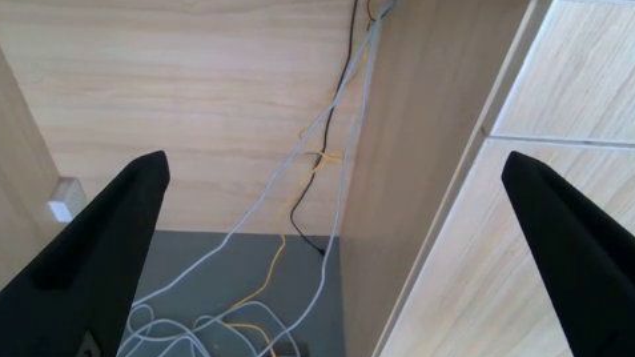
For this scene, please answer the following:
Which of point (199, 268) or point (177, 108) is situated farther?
point (199, 268)

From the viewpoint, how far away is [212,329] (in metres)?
1.098

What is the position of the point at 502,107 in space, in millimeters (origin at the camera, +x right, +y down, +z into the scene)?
(155, -59, 372)

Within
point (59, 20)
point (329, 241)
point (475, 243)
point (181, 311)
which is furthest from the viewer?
point (329, 241)

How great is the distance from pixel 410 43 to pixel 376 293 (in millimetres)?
429

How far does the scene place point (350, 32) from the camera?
2.798 feet

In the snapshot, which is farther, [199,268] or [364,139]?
[199,268]

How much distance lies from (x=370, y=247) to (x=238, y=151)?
0.417 m

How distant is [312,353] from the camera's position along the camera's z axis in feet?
3.541

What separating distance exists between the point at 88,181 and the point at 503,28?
3.548ft

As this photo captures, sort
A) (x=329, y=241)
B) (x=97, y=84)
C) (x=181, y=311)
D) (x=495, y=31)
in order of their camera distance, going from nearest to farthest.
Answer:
1. (x=495, y=31)
2. (x=97, y=84)
3. (x=181, y=311)
4. (x=329, y=241)

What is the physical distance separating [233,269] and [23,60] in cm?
69.2

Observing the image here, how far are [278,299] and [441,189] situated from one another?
76.0cm

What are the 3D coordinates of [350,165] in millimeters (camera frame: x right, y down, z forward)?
(82, -29, 1084)

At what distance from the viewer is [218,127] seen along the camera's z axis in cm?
101.5

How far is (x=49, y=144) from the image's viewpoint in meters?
1.046

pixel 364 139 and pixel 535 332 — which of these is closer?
pixel 535 332

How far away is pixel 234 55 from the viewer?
89.0 centimetres

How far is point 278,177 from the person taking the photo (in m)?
1.131

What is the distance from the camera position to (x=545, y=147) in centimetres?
39.2

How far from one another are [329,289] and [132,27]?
78.4 cm

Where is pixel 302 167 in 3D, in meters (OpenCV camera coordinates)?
(-0.036, -0.026, 1.104)

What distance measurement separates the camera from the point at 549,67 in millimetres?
336
